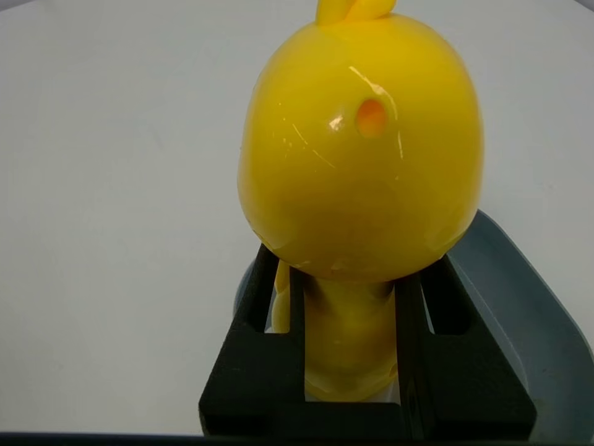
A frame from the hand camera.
Depth to the spot at pixel (x=268, y=140), please. (Unit: m)
It's about 0.076 m away.
which is nearer, the spot at pixel (x=123, y=406) or the yellow duck toy seen at (x=361, y=154)
It's the yellow duck toy seen at (x=361, y=154).
Find the depth of the spot at pixel (x=446, y=360). (Unit: m)
The camera is 0.073 m from the spot at pixel (x=446, y=360).
Which of the spot at pixel (x=94, y=279) or the spot at pixel (x=320, y=355) is the shorter distance from the camera?
The spot at pixel (x=320, y=355) is in front.
how far between the yellow duck toy seen at (x=361, y=154) and the spot at pixel (x=123, y=406)
(Unit: m)
I'd say 0.182 m.
